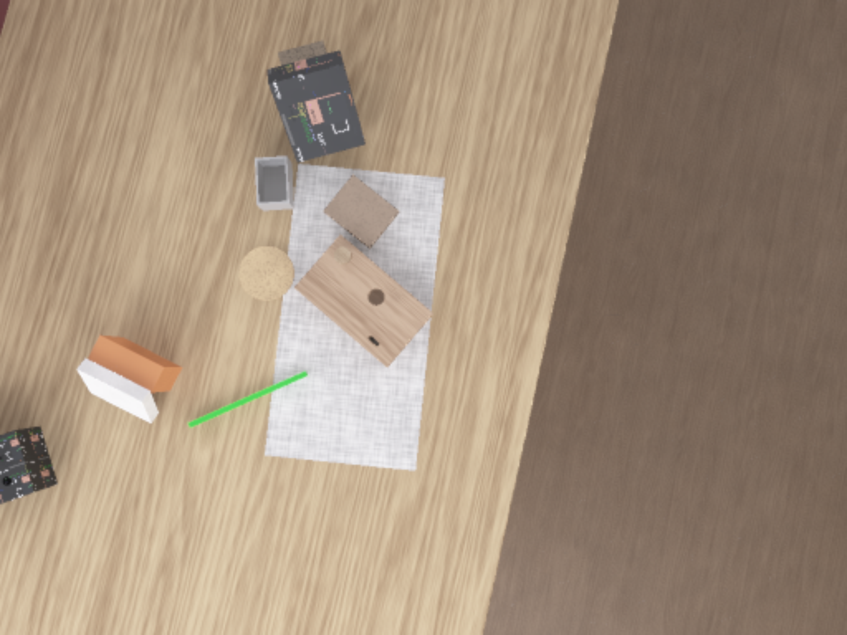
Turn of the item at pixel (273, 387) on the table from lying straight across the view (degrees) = 24
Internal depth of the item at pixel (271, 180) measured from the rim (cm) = 4
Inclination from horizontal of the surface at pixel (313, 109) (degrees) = 51
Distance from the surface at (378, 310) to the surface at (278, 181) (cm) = 26
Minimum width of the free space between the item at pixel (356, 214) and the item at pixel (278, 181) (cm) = 5
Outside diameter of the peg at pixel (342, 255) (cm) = 3
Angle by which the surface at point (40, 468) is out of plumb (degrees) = 0
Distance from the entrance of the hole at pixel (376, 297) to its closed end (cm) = 2
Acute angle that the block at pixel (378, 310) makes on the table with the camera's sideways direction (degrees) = 41
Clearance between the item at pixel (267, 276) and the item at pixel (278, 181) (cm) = 6
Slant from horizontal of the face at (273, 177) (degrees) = 0
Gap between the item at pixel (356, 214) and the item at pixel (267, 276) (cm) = 9
